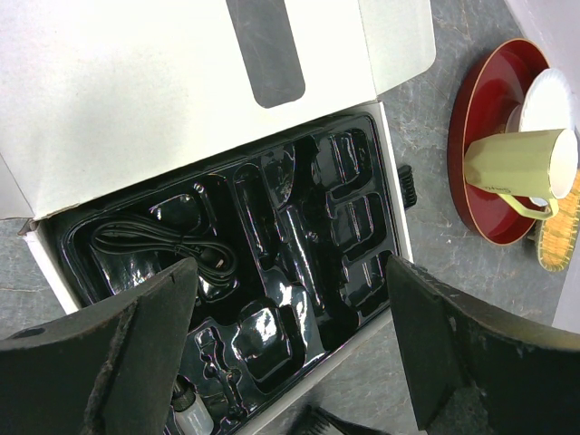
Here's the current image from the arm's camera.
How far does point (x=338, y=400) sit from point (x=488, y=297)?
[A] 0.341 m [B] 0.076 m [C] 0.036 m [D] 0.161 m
A
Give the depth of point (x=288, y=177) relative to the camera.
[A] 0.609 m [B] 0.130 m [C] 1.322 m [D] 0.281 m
D
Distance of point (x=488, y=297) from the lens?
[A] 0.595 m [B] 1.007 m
A
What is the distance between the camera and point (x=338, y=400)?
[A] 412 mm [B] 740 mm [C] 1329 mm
A
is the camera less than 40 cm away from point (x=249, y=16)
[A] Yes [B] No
A
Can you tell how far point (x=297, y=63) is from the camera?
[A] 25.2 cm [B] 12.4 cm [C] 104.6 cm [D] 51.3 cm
A
